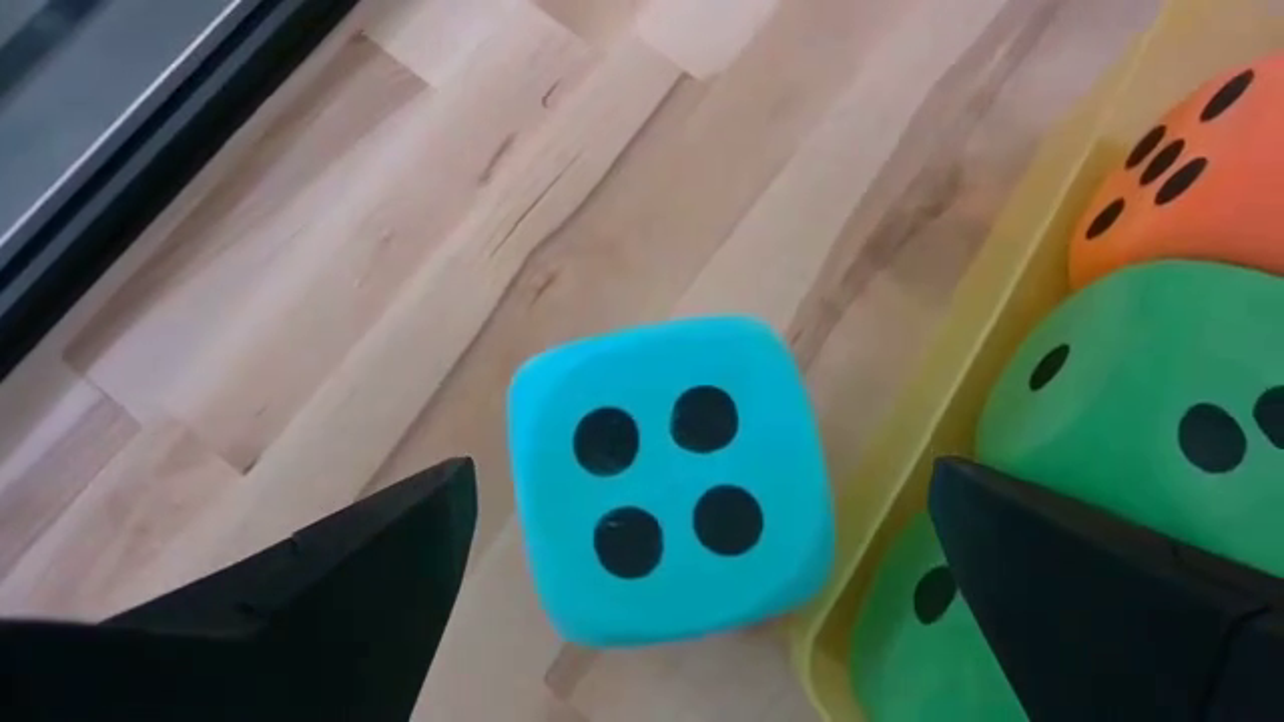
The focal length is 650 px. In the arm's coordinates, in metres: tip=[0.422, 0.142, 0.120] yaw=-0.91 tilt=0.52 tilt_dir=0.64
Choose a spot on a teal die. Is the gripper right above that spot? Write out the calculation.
Teal die: at (675, 508)
Spot straight below the gripper: (687, 480)
Gap right in the picture ≈ -0.003 m
Gap up in the picture ≈ -0.008 m
Picture right, in the arm's axes = (cos(yaw), sin(yaw)) = (cos(-0.91), sin(-0.91)) = (0.614, -0.790)
Picture up, in the arm's axes = (-sin(yaw), cos(yaw)) = (0.790, 0.614)
Move = gap right * picture right + gap up * picture up = -0.003 * (0.614, -0.790) + (-0.008) * (0.790, 0.614) = (-0.008, -0.003) m
Target = tip + move = (0.422, 0.142) + (-0.008, -0.003) = (0.414, 0.139) m
Length of the move = sqrt((-0.008)^2 + (-0.003)^2) = 0.009 m
Lined up (within 0.02 m)? 0.009 < 0.02, so yes
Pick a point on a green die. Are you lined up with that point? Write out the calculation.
Green die: at (1134, 408)
Spot straight below the gripper: (687, 480)
Gap right in the picture ≈ 0.116 m
Gap up in the picture ≈ 0.017 m
Picture right, in the arm's axes = (cos(yaw), sin(yaw)) = (cos(-0.91), sin(-0.91)) = (0.614, -0.790)
Picture up, in the arm's axes = (-sin(yaw), cos(yaw)) = (0.790, 0.614)
Move = gap right * picture right + gap up * picture up = 0.116 * (0.614, -0.790) + 0.017 * (0.790, 0.614) = (0.085, -0.081) m
Target = tip + move = (0.422, 0.142) + (0.085, -0.081) = (0.507, 0.061) m
Length of the move = sqrt(0.085^2 + (-0.081)^2) = 0.117 m
Lined up (within 0.02 m)? 0.117 >= 0.02, so no
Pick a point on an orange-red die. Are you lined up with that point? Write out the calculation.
Orange-red die: at (1188, 203)
Spot straight below the gripper: (687, 480)
Gap right in the picture ≈ 0.154 m
Gap up in the picture ≈ 0.081 m
Picture right, in the arm's axes = (cos(yaw), sin(yaw)) = (cos(-0.91), sin(-0.91)) = (0.614, -0.790)
Picture up, in the arm's axes = (-sin(yaw), cos(yaw)) = (0.790, 0.614)
Move = gap right * picture right + gap up * picture up = 0.154 * (0.614, -0.790) + 0.081 * (0.790, 0.614) = (0.159, -0.072) m
Target = tip + move = (0.422, 0.142) + (0.159, -0.072) = (0.581, 0.070) m
Length of the move = sqrt(0.159^2 + (-0.072)^2) = 0.175 m
Lined up (within 0.02 m)? 0.175 >= 0.02, so no
